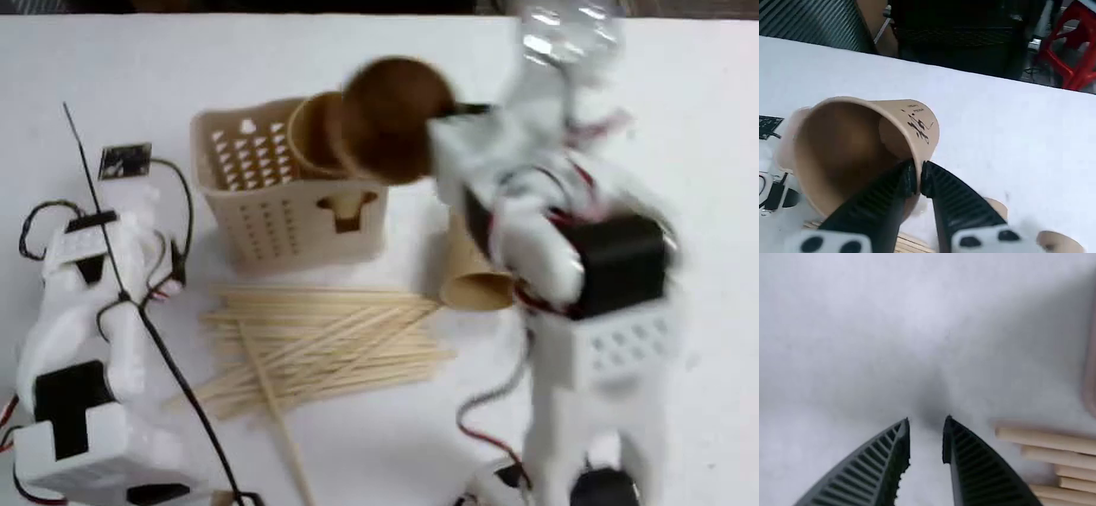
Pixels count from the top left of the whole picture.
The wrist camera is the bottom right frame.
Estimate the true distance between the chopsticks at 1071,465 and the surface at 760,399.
About 5.5in, straight-line.

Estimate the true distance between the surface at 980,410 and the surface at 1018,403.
About 0.6in, straight-line.

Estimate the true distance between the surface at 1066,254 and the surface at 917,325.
About 2.5in, straight-line.

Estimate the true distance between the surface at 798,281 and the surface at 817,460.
About 3.2in, straight-line.

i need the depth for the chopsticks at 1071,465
Estimated at 5.0in.

